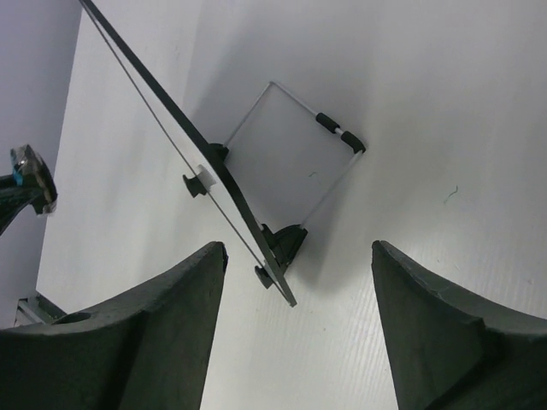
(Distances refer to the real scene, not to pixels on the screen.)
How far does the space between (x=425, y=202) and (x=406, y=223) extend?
23 mm

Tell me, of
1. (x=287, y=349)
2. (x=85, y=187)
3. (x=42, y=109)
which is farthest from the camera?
(x=42, y=109)

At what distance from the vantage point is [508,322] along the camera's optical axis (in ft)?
0.214

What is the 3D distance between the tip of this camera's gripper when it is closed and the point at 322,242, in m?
0.211

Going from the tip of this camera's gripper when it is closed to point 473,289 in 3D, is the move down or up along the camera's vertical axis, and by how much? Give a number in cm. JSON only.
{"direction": "down", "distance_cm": 4.7}

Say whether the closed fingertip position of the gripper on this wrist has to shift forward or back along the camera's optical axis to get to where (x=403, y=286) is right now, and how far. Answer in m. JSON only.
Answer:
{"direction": "back", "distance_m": 0.049}

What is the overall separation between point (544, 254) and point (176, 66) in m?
0.490

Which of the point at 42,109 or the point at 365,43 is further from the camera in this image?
the point at 42,109

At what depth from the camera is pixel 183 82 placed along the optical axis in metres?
0.516

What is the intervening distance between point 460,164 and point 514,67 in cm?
8.1

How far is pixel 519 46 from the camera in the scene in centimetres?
26.3

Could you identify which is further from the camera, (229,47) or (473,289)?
(229,47)

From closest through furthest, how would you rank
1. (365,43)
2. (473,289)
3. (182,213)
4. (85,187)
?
(473,289) → (365,43) → (182,213) → (85,187)

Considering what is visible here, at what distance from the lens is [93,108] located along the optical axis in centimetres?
66.9

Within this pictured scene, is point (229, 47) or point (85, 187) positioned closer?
point (229, 47)

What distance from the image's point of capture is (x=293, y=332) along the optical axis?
369mm

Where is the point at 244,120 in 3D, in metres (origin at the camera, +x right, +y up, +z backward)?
(-0.033, 0.098, -0.431)

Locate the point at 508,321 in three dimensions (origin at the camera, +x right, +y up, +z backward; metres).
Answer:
(0.045, -0.022, -0.066)

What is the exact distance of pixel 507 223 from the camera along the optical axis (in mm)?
258

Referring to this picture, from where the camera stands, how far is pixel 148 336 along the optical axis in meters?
0.077

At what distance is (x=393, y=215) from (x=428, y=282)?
0.227 m

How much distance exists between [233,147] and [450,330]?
15.41 inches

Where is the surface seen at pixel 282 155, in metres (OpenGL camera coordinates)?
(0.010, 0.052, -0.395)

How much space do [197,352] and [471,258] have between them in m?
0.237

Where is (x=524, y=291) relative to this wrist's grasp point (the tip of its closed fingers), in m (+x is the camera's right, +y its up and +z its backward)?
(0.169, -0.044, -0.099)

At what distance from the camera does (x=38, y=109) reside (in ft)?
2.498

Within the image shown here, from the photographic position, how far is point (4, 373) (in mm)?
46
